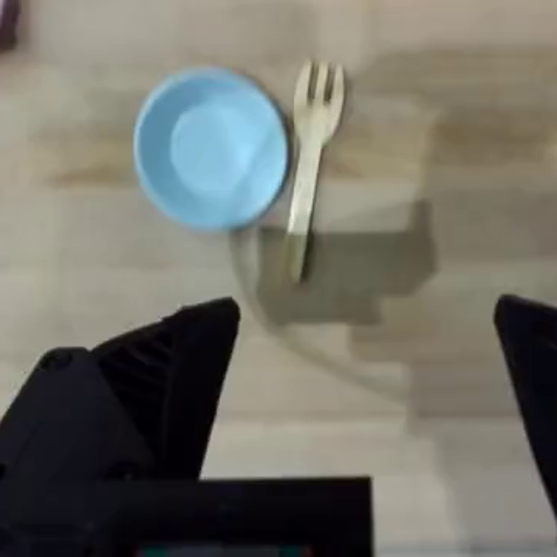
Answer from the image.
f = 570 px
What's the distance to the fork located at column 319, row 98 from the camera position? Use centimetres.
29.0 cm
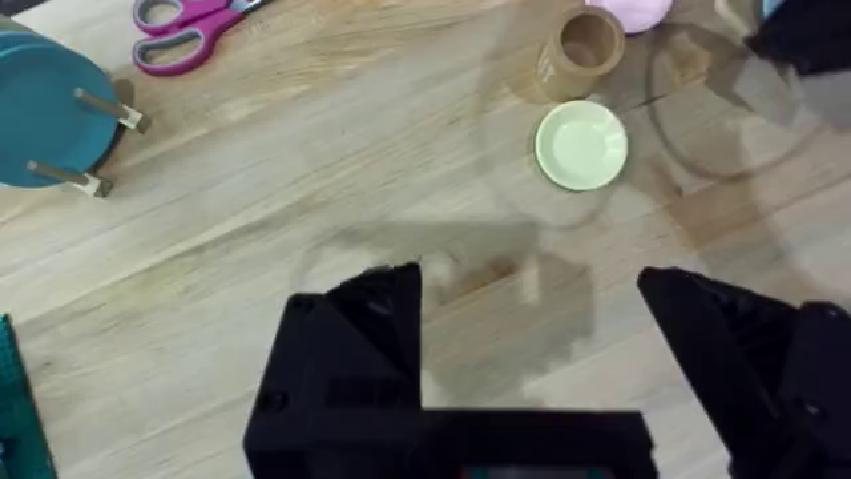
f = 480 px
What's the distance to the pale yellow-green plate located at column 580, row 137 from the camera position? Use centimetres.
42.6 cm
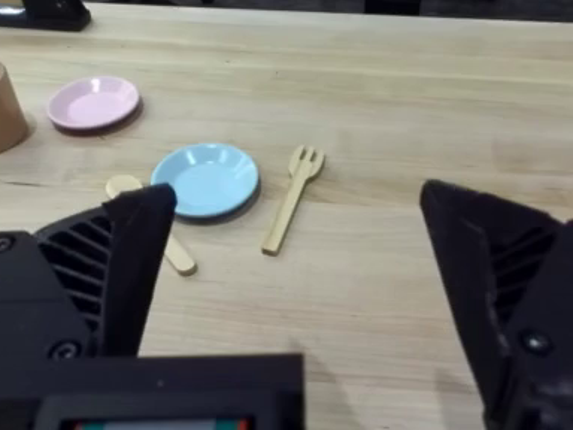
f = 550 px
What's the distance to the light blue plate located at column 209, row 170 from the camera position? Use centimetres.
42.1 cm
